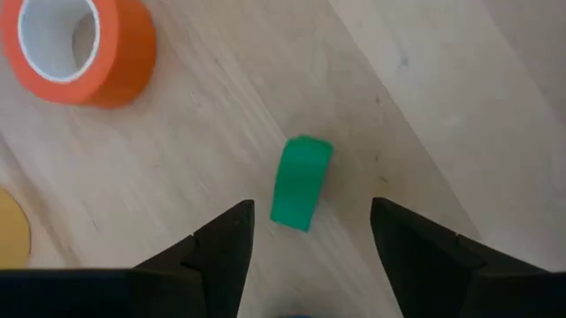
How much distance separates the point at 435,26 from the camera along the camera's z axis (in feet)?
0.374

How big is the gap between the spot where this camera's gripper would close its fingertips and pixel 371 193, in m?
0.032

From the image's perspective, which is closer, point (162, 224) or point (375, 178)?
point (375, 178)

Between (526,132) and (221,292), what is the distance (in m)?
0.125

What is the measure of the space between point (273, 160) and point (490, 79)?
9.4 centimetres

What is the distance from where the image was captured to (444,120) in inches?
4.57

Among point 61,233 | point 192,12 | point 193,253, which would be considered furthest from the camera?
point 61,233

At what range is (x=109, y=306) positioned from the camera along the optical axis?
0.036m

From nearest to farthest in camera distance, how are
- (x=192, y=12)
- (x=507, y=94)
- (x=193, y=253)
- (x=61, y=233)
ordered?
(x=193, y=253)
(x=507, y=94)
(x=192, y=12)
(x=61, y=233)

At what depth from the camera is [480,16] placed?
0.110m

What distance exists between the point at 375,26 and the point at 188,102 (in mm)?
90

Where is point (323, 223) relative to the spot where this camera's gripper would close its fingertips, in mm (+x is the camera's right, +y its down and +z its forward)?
(7, 10, 21)

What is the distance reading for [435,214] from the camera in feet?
0.393

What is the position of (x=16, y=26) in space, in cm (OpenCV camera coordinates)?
(-12.0, -6.0, 12.7)

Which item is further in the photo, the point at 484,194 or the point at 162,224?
the point at 162,224

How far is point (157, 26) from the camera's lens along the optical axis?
138 millimetres

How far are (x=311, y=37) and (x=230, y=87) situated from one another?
0.043 metres

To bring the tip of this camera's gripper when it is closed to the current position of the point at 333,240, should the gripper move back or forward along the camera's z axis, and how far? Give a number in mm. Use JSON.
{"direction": "forward", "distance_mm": 20}

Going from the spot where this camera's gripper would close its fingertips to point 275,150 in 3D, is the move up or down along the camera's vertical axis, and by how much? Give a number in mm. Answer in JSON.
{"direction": "up", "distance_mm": 23}

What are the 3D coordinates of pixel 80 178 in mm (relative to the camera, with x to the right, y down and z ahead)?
(-111, 10, 155)

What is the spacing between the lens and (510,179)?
0.113 metres

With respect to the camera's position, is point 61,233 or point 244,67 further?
point 61,233

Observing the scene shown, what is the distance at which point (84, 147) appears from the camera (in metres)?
0.152

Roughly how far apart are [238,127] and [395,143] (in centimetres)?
7.0

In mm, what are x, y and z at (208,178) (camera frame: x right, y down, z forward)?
(-37, 9, 139)

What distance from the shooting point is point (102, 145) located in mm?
150

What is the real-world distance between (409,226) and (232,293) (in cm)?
5.2
